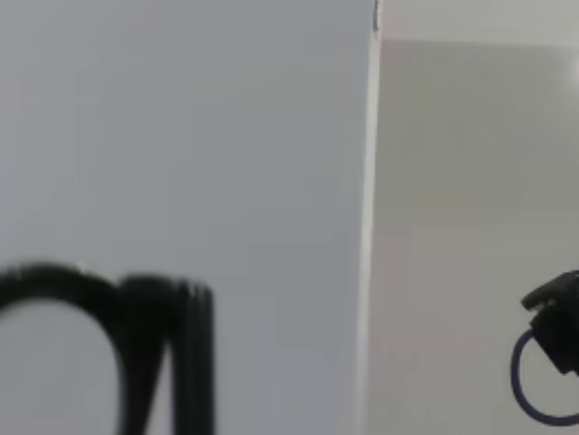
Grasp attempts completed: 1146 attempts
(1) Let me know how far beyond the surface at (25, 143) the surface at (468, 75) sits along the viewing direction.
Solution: 126 cm
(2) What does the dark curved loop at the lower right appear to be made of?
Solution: Plastic or rubber
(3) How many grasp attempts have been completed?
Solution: 1146 attempts
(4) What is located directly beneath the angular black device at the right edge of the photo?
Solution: A dark, curved, cable-like loop is beneath the black device.
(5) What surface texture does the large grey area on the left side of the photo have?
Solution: Smooth and plain
